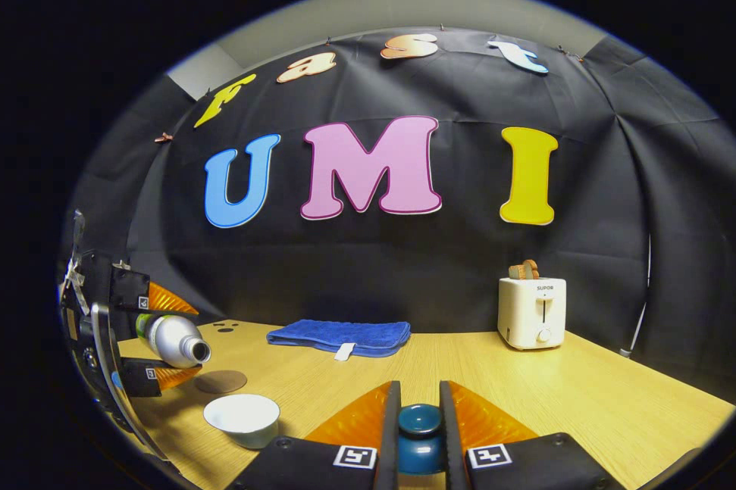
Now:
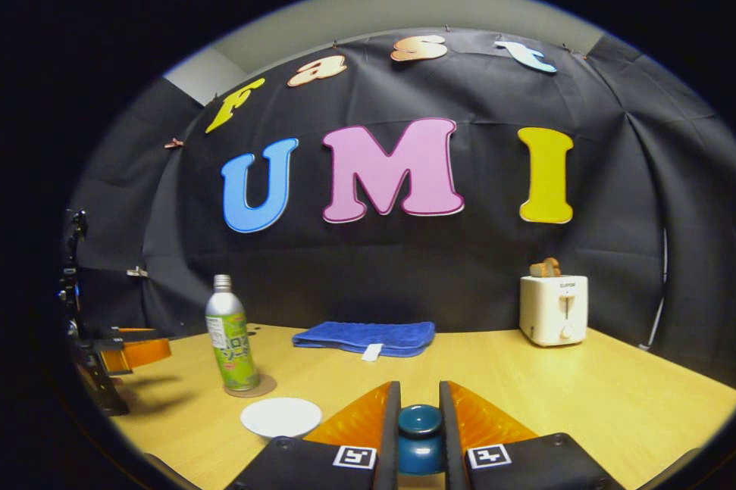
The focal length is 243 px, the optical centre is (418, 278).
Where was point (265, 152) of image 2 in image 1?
[248, 148]
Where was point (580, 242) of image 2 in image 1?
[561, 245]
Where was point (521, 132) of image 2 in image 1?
[505, 132]
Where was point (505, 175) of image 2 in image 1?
[486, 174]
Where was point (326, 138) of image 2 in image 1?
[308, 135]
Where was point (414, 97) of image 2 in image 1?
[400, 94]
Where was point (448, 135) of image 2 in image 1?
[429, 134]
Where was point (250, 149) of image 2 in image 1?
[234, 144]
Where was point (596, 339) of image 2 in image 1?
[575, 343]
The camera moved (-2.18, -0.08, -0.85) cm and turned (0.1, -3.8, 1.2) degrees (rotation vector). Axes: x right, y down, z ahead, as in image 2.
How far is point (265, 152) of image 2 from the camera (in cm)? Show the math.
Same point in image 1: (248, 148)
Lens distortion: too large to triangulate
Depth ≈ 56.3 cm
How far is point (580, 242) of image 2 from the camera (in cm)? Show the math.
Same point in image 1: (561, 245)
Lens distortion: too large to triangulate
Depth ≈ 56.5 cm
